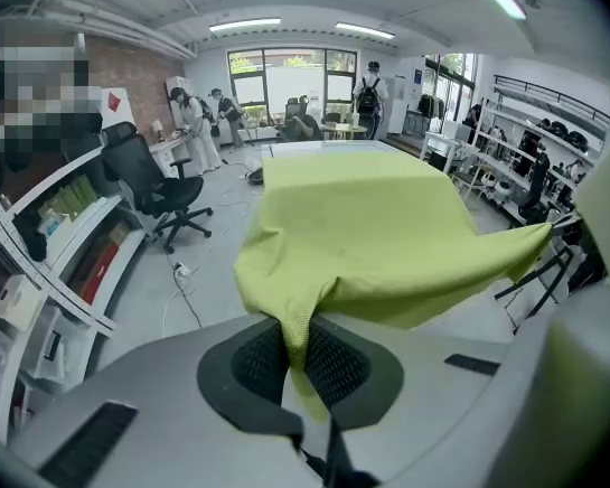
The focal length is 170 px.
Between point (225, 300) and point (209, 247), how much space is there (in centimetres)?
80.4

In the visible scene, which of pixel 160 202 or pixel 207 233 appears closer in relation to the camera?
pixel 160 202

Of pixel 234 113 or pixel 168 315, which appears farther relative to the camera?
pixel 234 113

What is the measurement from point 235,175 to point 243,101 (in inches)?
171.58

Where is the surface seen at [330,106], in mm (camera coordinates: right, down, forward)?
(1130, -5644, 5800)

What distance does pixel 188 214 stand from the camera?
2133mm

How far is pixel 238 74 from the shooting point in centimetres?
437.7

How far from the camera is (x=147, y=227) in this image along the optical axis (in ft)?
6.14

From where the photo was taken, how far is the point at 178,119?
3469mm

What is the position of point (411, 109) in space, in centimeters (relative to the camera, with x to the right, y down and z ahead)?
(488.9, -591.0, 566.5)

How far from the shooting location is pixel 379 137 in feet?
20.26

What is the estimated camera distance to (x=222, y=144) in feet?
18.80

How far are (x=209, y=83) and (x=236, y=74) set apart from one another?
108.4 cm

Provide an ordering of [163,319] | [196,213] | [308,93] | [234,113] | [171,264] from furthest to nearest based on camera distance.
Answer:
[308,93], [234,113], [196,213], [171,264], [163,319]

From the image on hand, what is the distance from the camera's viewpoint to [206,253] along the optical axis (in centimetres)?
193.0

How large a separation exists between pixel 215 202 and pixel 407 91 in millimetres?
8627

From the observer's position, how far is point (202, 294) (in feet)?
5.11

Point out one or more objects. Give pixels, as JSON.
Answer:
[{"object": "tablecloth", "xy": [366, 233]}]
